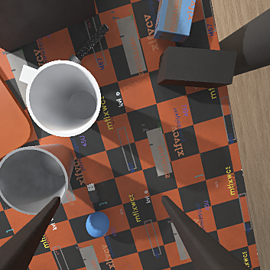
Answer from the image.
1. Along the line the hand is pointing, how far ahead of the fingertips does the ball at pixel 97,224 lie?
0.126 m.
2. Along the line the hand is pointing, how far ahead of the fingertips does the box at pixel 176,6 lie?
0.143 m.
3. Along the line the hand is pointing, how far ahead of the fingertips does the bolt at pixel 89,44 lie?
0.152 m.
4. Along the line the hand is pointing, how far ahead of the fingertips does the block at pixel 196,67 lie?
0.125 m.
